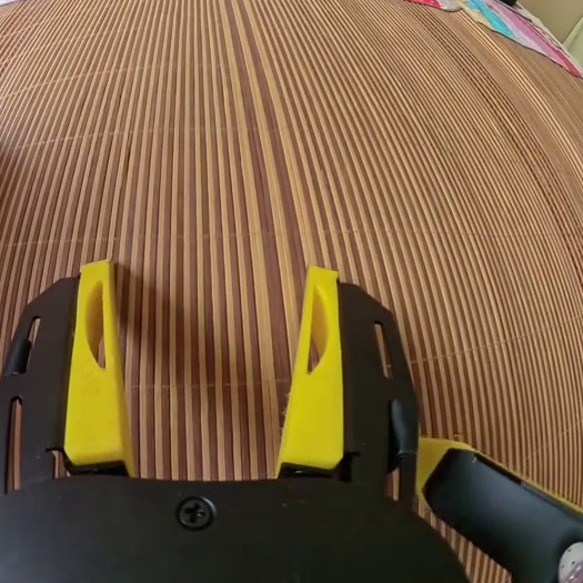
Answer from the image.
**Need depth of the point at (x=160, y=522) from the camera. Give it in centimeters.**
Around 4.7 centimeters

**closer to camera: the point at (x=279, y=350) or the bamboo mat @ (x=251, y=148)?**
The point at (x=279, y=350)

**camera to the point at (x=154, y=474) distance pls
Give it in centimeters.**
Around 13.8 centimeters

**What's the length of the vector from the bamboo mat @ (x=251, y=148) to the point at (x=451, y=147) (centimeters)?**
Around 19.4 centimeters

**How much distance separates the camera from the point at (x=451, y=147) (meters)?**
Around 0.266 meters

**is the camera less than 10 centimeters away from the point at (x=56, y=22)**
No

